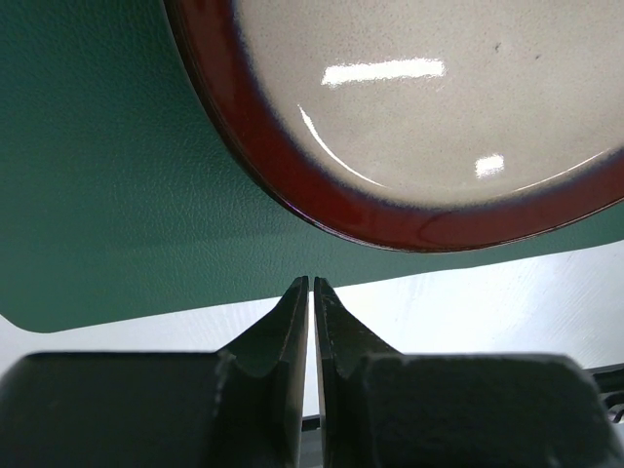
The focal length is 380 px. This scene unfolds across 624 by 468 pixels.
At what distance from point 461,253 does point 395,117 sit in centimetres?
10.5

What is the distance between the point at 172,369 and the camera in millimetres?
33

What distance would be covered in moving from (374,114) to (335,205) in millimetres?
35

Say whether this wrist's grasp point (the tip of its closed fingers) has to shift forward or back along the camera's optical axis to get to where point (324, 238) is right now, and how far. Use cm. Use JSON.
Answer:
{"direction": "forward", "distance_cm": 3.0}

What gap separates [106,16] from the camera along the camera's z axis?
0.102 meters

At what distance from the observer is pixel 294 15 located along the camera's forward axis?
0.100 meters

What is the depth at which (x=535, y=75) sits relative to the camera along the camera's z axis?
124mm

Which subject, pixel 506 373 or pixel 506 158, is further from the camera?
pixel 506 158

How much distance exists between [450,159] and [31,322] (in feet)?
0.709

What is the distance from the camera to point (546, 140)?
0.144 metres

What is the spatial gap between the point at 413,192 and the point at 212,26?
9.5 cm

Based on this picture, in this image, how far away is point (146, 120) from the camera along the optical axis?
0.410ft

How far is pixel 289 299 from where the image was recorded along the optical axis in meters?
0.116

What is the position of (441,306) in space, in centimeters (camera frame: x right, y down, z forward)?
(8.1, 4.3, 24.7)

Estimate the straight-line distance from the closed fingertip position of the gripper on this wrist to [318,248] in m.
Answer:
0.036

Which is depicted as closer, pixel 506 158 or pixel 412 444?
pixel 412 444

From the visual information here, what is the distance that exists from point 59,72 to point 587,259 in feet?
0.914

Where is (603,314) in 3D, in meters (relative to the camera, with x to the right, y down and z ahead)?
(0.226, 0.058, 0.297)

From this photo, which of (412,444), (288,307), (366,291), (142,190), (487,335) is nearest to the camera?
(412,444)

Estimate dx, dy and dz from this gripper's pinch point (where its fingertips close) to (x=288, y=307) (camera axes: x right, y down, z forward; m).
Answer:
(-0.006, 0.002, -0.041)

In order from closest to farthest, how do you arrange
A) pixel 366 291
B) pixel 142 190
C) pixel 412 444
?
1. pixel 412 444
2. pixel 142 190
3. pixel 366 291

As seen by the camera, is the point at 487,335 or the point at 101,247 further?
the point at 487,335

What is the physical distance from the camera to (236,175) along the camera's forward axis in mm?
147

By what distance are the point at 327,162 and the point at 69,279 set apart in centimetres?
13.2

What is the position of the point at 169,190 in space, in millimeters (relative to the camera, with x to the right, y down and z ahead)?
(-56, -19, 147)

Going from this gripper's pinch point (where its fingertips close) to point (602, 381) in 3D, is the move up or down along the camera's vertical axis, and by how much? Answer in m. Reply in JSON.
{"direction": "down", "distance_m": 0.141}

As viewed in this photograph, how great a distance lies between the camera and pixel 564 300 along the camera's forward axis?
268 mm
